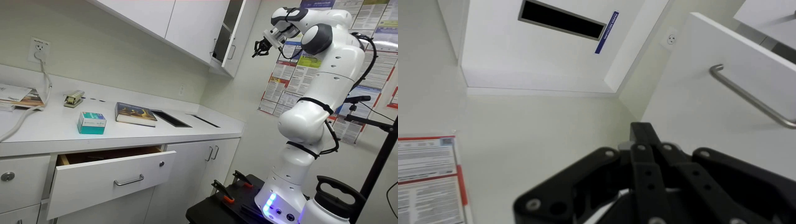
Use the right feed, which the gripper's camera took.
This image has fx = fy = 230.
Checking the recycling label seen at x=607, y=32 against the spot at pixel x=584, y=165, the farther from the camera turns out to be the recycling label seen at x=607, y=32.
Measured point to point, the recycling label seen at x=607, y=32 and the spot at pixel x=572, y=73 are 22.0 cm apart.
The distance between the lens and the spot at pixel x=673, y=123 is 54.7 cm.
The spot at pixel x=586, y=160 appears at a camera distance of 11.4 cm.
Along the camera's viewing axis, the spot at pixel x=572, y=73 is 96.2 cm out.
